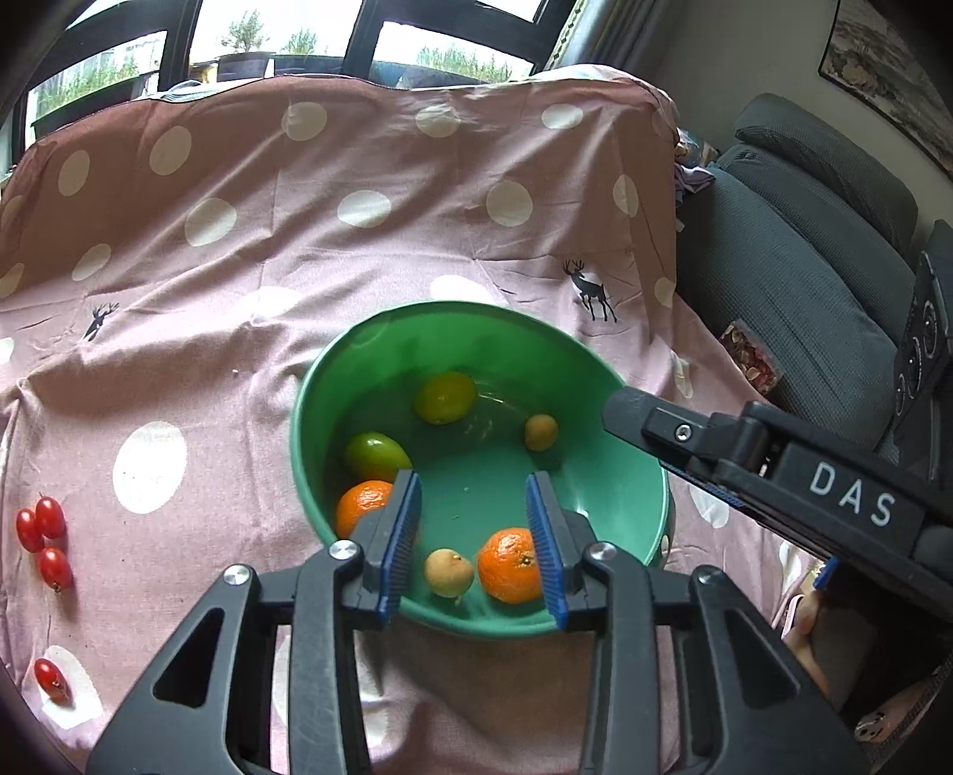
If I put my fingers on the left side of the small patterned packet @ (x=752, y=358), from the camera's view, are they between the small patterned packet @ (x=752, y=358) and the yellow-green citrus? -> Yes
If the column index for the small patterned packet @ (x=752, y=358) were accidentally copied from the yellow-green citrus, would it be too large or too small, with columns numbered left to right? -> Too small
